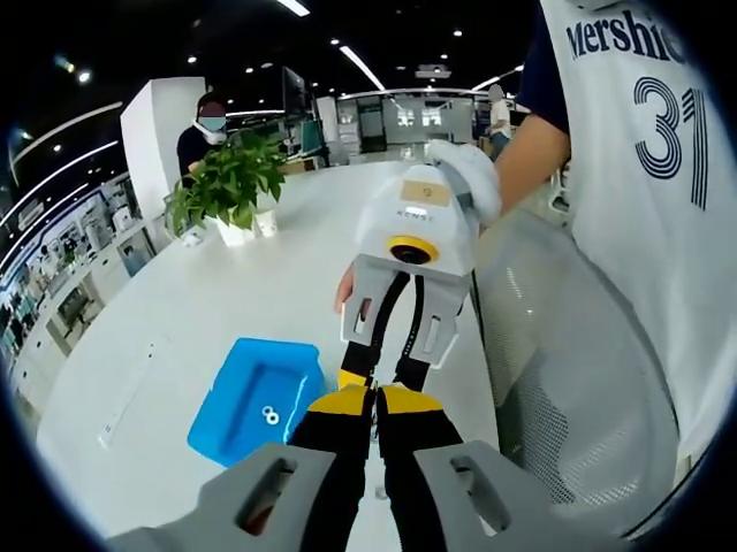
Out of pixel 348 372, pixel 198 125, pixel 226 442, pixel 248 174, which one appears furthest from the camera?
pixel 198 125

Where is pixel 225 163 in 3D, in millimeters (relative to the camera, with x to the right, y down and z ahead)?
(-399, -308, 515)

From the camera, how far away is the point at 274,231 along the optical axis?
0.699 metres

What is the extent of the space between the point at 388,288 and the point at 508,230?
0.947 ft

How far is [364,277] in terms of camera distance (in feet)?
0.584

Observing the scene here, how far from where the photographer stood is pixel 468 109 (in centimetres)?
456.3

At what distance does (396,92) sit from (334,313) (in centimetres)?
618.2

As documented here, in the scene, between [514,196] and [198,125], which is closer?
[514,196]

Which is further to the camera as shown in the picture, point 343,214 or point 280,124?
point 280,124

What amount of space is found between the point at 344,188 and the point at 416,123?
17.343 feet

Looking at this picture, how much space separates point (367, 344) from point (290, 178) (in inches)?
65.62

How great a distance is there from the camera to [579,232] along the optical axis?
0.215m

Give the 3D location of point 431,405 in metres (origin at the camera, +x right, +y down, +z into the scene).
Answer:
(0.024, 0.052, 0.087)

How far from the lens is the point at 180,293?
0.488 metres

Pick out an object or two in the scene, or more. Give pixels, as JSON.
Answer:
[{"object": "numbered shirt", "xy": [644, 171]}]

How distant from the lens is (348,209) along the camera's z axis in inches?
31.33

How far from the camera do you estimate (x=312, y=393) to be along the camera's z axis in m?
0.252

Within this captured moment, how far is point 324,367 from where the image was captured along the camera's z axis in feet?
0.998
